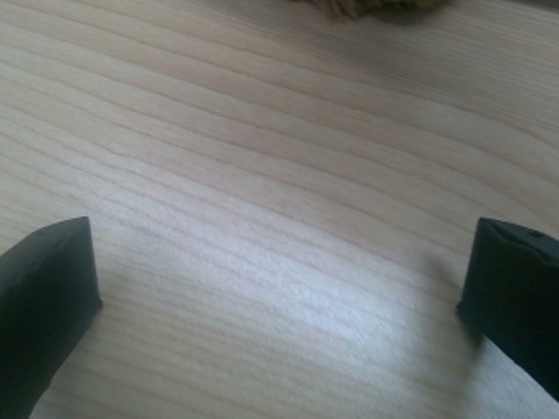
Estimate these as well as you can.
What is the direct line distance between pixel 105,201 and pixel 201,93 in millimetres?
My estimate is 49mm.
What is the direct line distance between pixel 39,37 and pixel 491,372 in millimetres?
My estimate is 178mm.
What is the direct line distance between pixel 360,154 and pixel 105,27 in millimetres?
My estimate is 107mm.
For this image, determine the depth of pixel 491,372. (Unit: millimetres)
Roughly 93mm.
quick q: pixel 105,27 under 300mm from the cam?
yes
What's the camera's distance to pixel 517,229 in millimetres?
79mm, roughly.
